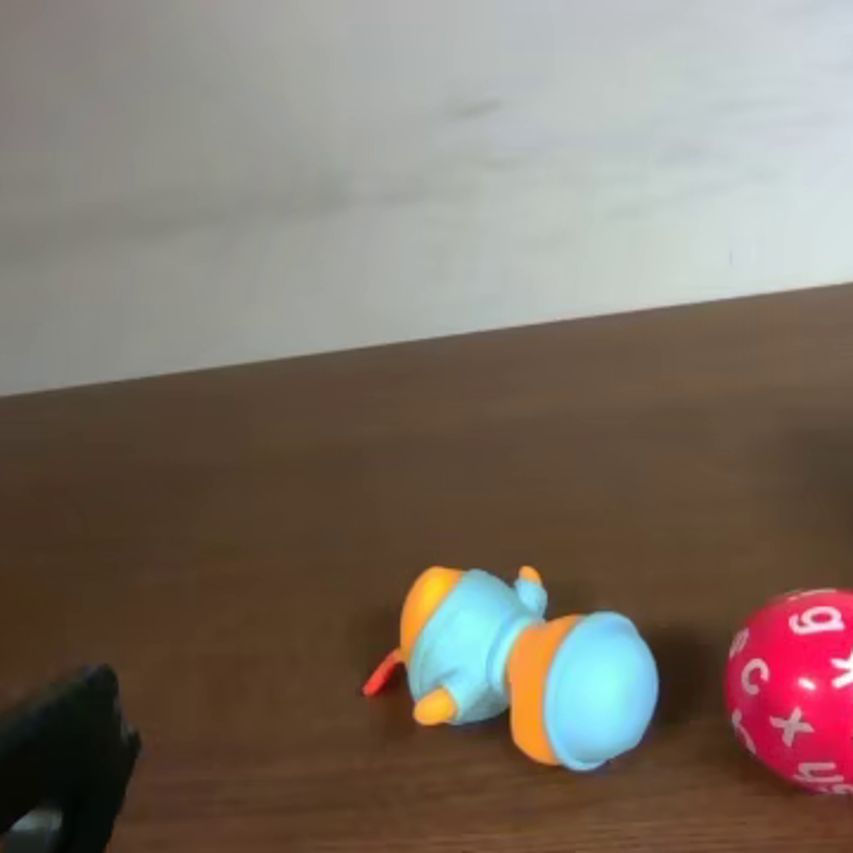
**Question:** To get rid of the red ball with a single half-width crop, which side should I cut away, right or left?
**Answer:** right

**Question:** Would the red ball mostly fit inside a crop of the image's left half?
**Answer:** no

